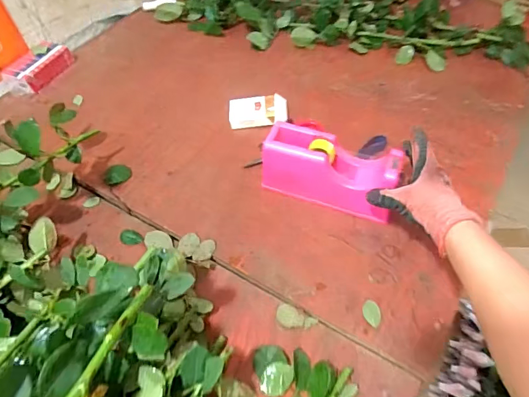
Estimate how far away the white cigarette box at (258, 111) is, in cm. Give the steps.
Edges: (228, 116), (287, 108)
Actual size ≈ 10.8 cm
Apparent size = √((287 − 228)² + (116 − 108)²) = 60 px
Focal length ≈ 410 px
Distance = focal length × actual size / apparent size = 410 × 10.8 / 60 = 73.8 cm
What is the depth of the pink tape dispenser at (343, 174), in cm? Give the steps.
Edges: (261, 149), (396, 186)
Actual size ≈ 20.7 cm
Apparent size = √((396 − 261)² + (186 − 149)²) = 140 px
Distance = focal length × actual size / apparent size = 410 × 20.7 / 140 = 60.6 cm
